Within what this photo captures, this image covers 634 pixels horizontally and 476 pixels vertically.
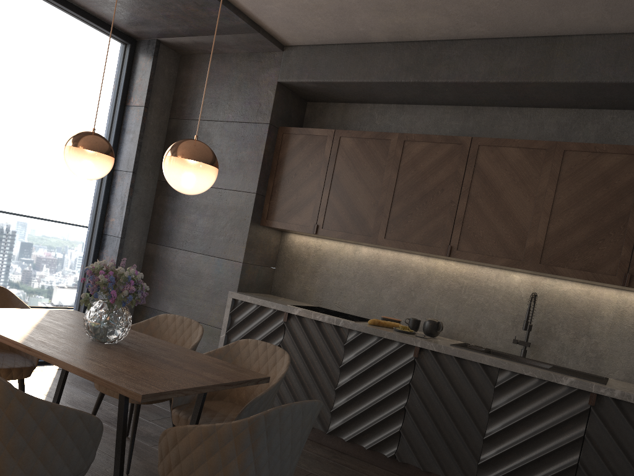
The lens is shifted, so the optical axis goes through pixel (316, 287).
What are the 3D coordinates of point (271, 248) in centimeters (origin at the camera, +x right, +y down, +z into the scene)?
(-41, -36, 498)

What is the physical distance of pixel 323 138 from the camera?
14.8 ft

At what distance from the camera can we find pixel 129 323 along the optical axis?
8.49ft

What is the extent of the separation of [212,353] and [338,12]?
2497mm

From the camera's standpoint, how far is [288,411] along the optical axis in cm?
189

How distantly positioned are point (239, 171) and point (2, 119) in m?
1.84

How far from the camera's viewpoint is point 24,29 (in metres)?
4.20

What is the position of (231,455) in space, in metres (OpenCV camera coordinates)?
(-0.29, 0.57, 1.86)

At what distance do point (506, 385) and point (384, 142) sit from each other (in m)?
2.02

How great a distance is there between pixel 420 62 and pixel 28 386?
3.76 meters

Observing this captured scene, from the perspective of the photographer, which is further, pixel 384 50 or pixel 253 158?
pixel 253 158

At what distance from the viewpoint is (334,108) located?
4.87 meters

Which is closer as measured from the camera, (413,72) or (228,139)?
(413,72)

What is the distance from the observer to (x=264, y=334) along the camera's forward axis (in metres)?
4.41

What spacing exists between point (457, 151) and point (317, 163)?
1.16 m

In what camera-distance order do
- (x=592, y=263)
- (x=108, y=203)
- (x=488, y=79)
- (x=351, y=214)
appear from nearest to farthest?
(x=592, y=263) → (x=488, y=79) → (x=351, y=214) → (x=108, y=203)

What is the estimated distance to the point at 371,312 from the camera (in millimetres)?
4575

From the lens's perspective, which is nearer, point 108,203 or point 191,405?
point 191,405

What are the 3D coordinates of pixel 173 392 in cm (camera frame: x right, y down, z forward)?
(-53, 38, 201)

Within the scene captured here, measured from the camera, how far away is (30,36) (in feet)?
13.9

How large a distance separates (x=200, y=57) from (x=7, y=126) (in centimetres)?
179

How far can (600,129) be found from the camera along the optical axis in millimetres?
3787

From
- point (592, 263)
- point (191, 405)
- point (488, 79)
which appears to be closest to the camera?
point (191, 405)
